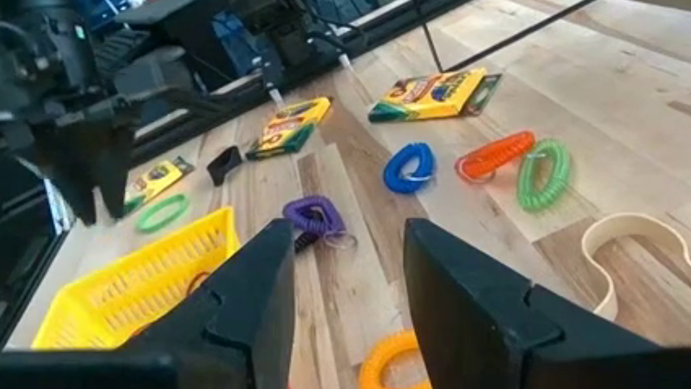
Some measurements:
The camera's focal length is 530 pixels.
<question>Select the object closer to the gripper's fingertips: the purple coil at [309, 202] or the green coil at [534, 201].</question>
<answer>The green coil.</answer>
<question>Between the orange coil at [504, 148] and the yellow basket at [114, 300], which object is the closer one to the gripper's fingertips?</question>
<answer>The orange coil.</answer>
